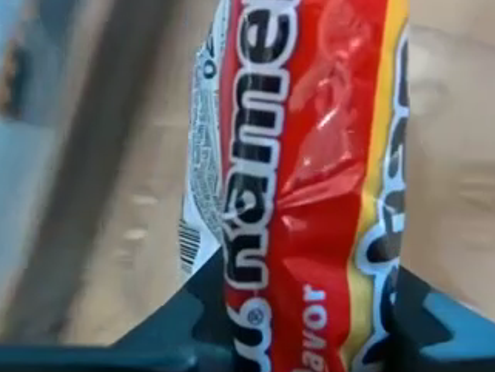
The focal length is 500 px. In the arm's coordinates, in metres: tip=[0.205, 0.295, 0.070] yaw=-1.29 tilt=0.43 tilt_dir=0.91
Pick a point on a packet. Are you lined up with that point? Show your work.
Packet: pixel (304, 51)
Going straight down, the gripper lands at: (323, 206)
Error right in the picture: about 0.011 m, after correcting for the viewing angle (in raw pixels, the point is left of the landing spot)
Error up in the picture: about 0.032 m
Picture right, in the arm's axes = (cos(yaw), sin(yaw)) = (cos(-1.29), sin(-1.29)) = (0.277, -0.961)
Picture up, in the arm's axes = (-sin(yaw), cos(yaw)) = (0.961, 0.277)
Move = error right * picture right + error up * picture up = 0.011 * (0.277, -0.961) + 0.032 * (0.961, 0.277) = (0.034, -0.002) m
New position = tip + move = (0.205, 0.295) + (0.034, -0.002) = (0.239, 0.293) m
Length of the move = sqrt(0.034^2 + (-0.002)^2) = 0.034 m
Lined up (within 0.02 m)? 0.034 >= 0.02, so no
